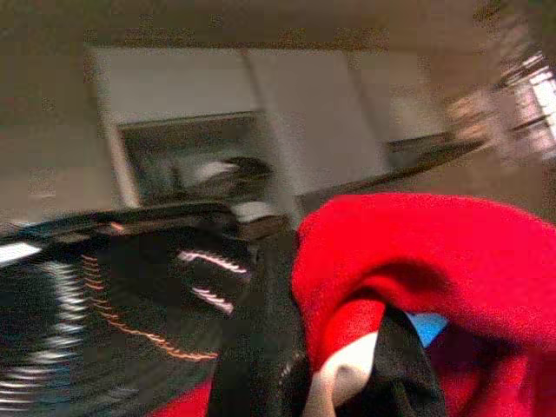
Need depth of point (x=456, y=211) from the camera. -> 6.6cm
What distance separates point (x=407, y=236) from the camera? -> 6.1cm
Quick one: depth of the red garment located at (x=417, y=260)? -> 5.8cm
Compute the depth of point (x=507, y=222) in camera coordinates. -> 6.5cm
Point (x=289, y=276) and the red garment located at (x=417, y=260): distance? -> 2.2cm
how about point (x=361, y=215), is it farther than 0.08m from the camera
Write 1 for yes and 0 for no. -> 0
